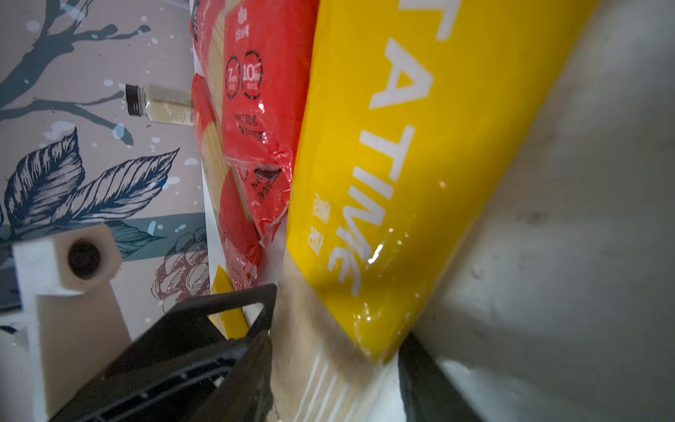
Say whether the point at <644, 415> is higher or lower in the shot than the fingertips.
lower

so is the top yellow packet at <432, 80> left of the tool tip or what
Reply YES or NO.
NO

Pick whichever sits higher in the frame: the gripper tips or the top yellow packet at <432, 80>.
the top yellow packet at <432, 80>

